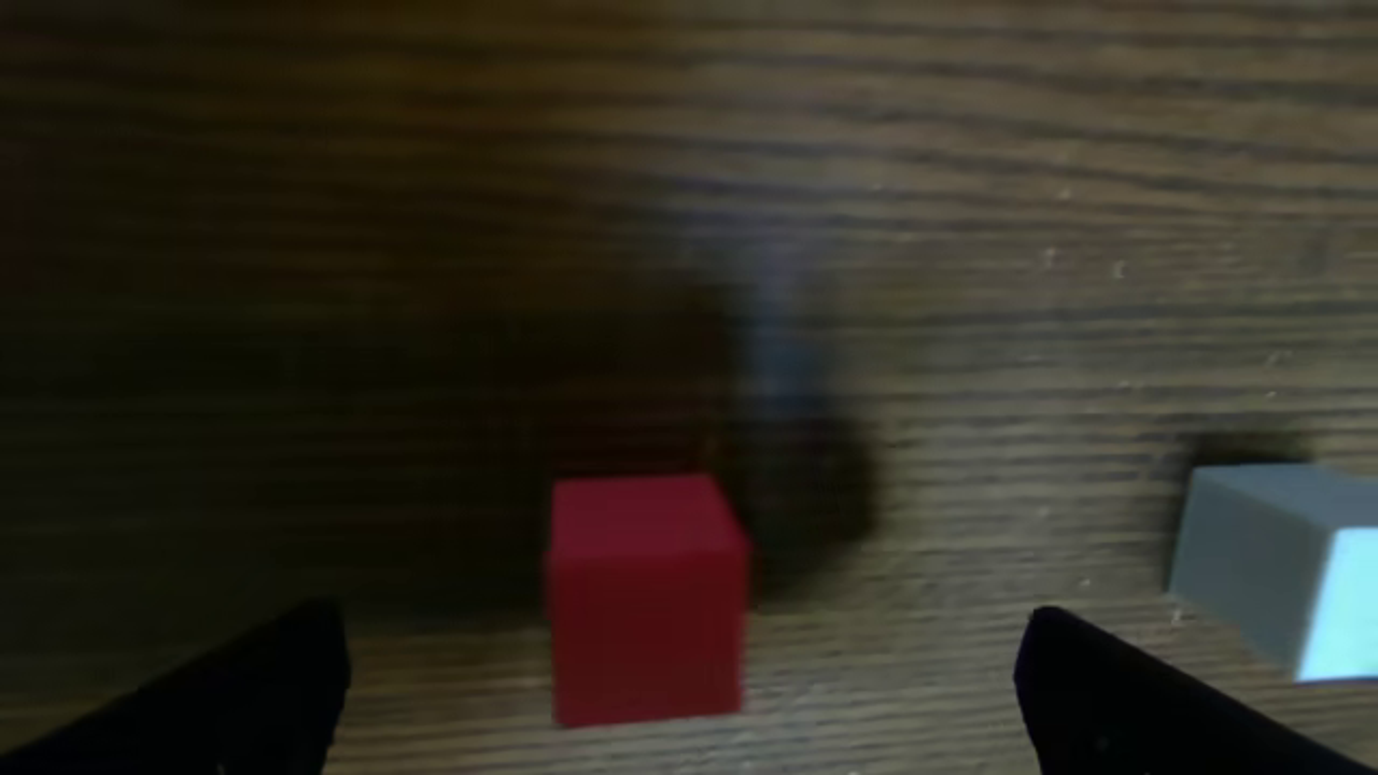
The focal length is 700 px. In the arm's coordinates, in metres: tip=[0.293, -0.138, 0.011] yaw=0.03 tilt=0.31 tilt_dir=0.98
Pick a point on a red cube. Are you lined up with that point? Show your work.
Red cube: pixel (644, 597)
Going straight down, the gripper lands at: (675, 647)
Gap right in the image: about -0.005 m
Gap up in the image: about 0.011 m
Image right, in the arm's axes = (cos(yaw), sin(yaw)) = (cos(0.03), sin(0.03)) = (1.000, 0.030)
Image up, in the arm's axes = (-sin(yaw), cos(yaw)) = (-0.030, 1.000)
Move = gap right * image right + gap up * image up = -0.005 * (1.000, 0.030) + 0.011 * (-0.030, 1.000) = (-0.005, 0.011) m
New position = tip + move = (0.293, -0.138) + (-0.005, 0.011) = (0.288, -0.127) m
Distance to move = sqrt((-0.005)^2 + 0.011^2) = 0.012 m
Lined up (within 0.02 m)? 0.012 < 0.02, so yes
